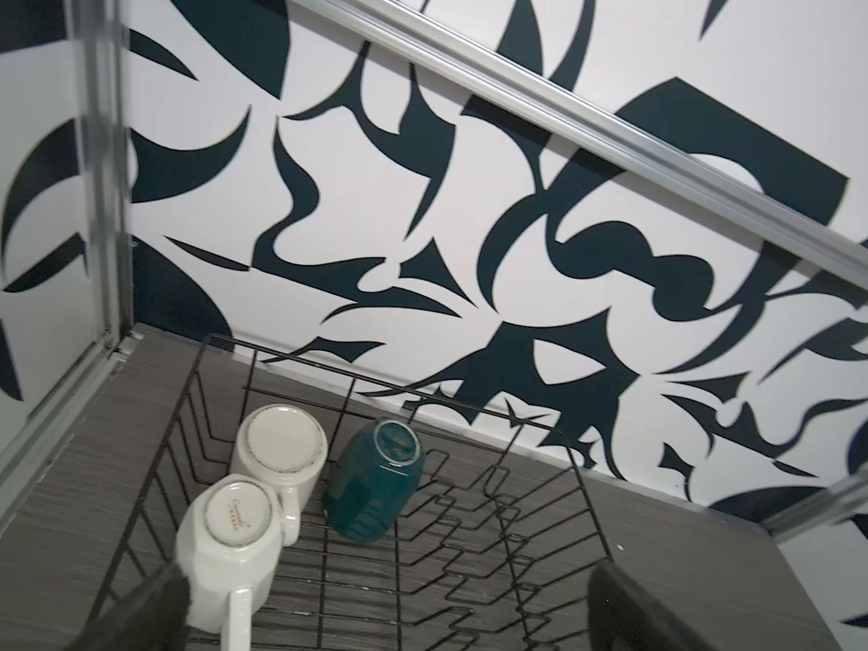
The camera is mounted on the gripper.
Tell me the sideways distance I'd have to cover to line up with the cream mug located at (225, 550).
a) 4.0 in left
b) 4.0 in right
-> a
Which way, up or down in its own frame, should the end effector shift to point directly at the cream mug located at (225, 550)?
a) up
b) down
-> b
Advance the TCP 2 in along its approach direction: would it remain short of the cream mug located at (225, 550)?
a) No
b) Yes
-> b
